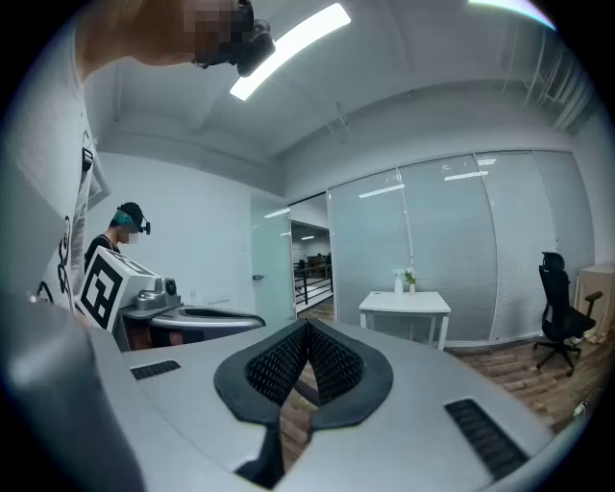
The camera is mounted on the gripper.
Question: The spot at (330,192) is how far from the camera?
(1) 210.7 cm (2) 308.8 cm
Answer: (1)

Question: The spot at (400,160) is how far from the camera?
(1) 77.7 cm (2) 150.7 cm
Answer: (2)

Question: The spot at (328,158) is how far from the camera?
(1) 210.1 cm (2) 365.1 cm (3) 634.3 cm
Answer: (1)

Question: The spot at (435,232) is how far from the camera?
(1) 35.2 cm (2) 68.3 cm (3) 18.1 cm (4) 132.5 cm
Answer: (4)

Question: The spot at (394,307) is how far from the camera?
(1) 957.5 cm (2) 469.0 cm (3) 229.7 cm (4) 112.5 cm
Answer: (4)

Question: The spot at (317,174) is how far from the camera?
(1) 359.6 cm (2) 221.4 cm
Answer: (2)

